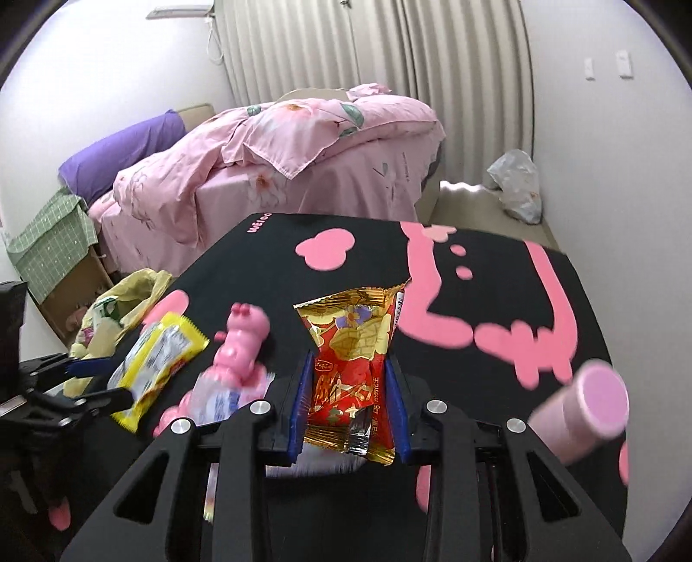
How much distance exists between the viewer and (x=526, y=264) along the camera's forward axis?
282 mm

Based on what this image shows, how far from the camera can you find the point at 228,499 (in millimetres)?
41

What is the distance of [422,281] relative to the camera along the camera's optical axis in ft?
0.894

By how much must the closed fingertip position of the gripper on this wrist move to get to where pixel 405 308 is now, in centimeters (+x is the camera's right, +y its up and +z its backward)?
(5.4, 2.1, -11.7)

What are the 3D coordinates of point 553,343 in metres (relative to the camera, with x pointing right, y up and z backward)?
(0.195, -0.050, -0.193)

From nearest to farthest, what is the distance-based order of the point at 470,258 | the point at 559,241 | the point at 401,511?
the point at 401,511 → the point at 470,258 → the point at 559,241

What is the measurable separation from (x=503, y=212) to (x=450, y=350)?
1.669 meters

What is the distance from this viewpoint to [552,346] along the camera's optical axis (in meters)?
0.190

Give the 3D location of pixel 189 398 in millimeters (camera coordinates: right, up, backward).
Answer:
(-113, -77, -156)

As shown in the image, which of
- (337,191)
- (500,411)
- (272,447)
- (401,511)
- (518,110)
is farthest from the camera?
(518,110)

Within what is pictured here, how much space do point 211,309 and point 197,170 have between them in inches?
17.68

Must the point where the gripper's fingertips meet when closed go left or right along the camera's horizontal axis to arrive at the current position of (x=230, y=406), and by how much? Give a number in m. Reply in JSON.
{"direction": "left", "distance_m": 0.068}

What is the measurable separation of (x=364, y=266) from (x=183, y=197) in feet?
1.664

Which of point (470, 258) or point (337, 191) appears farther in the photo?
point (337, 191)

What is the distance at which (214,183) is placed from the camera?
515 millimetres

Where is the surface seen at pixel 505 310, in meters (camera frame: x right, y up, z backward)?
(0.157, -0.019, -0.231)

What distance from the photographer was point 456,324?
0.225 metres

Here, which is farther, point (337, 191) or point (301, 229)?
point (337, 191)

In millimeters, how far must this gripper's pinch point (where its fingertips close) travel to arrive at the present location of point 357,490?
85

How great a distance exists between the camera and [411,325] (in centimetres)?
23.0

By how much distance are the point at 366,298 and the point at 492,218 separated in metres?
1.618

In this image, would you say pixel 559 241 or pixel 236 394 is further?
pixel 559 241

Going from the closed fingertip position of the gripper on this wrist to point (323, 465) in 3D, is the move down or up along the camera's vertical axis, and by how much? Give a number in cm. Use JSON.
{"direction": "down", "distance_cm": 6.7}

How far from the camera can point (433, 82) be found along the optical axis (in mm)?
1437

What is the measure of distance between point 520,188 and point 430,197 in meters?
0.594

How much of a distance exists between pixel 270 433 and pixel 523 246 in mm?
375

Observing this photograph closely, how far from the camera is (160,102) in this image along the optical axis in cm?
145.6
